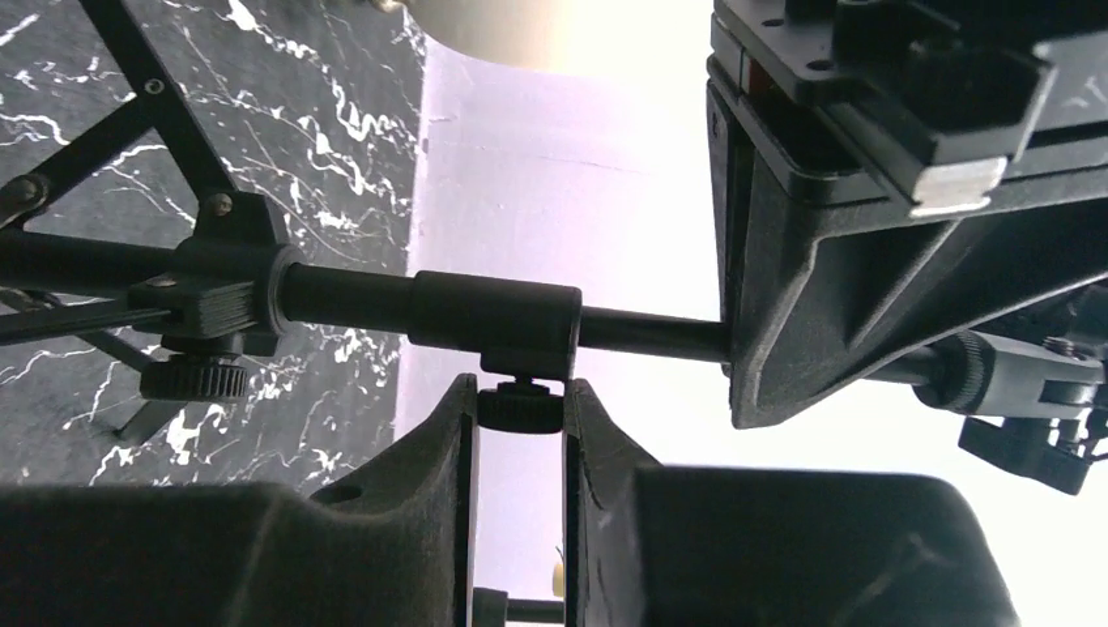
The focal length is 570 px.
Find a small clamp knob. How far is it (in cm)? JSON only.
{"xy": [520, 406], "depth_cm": 11.9}
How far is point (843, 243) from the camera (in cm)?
10.1
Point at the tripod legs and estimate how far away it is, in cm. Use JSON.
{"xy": [123, 124], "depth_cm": 13.5}
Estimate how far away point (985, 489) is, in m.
0.639
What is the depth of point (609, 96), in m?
0.640
